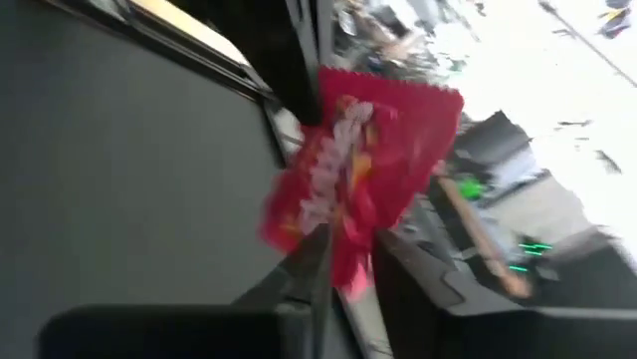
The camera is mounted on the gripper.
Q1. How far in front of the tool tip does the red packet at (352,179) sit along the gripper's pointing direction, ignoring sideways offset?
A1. About 11 millimeters along the axis.

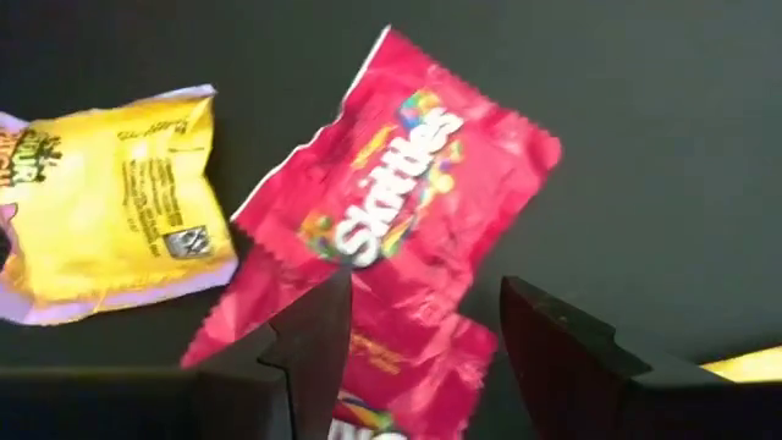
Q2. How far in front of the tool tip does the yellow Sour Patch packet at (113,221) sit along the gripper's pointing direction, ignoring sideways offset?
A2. About 16 millimeters along the axis.

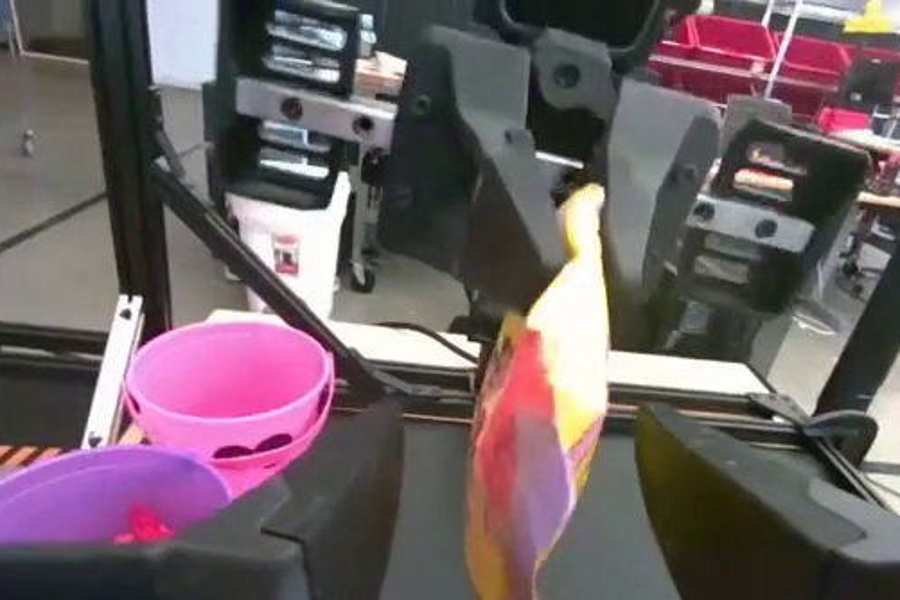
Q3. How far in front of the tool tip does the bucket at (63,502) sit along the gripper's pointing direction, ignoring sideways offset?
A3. About 188 millimeters along the axis.

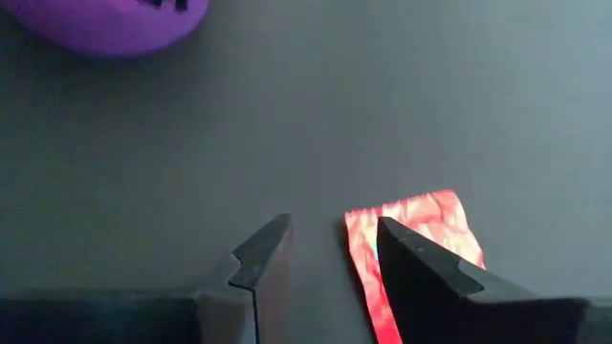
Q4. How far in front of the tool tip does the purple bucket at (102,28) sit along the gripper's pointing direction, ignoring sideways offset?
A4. About 74 millimeters along the axis.

